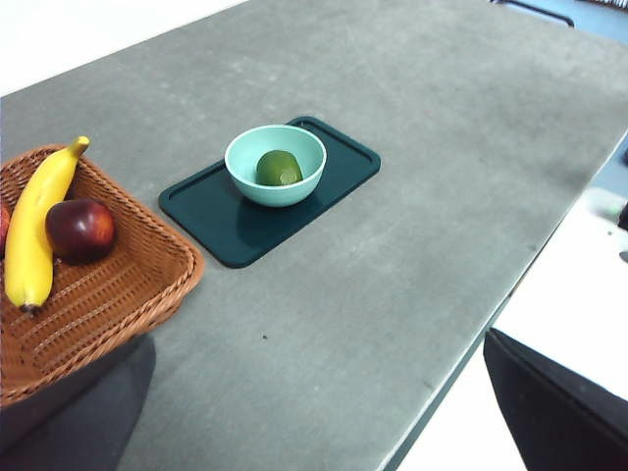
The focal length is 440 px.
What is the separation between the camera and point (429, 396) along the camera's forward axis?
1.310ft

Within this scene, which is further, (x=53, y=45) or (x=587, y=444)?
(x=53, y=45)

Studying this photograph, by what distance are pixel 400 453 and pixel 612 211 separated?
40.8 centimetres

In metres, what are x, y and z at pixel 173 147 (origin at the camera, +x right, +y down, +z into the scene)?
(-0.211, -0.125, 0.636)

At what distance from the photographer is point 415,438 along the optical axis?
0.38 m

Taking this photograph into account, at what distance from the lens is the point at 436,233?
20.88 inches

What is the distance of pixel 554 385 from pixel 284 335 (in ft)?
1.19

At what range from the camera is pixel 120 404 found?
104mm

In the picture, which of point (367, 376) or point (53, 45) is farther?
point (53, 45)

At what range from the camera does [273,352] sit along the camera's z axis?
424 millimetres

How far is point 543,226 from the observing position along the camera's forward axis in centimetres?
54.0

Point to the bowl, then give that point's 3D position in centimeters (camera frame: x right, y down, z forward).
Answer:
(282, 196), at (-4.6, -4.5, 51.7)

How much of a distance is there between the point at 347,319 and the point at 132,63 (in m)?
0.64

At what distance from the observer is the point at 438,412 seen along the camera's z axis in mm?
393

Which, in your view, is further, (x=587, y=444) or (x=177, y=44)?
(x=177, y=44)

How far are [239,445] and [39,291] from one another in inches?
9.34

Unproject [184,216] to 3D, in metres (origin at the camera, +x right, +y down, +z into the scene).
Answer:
(-0.164, -0.023, 0.536)

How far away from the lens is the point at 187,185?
1.885 ft
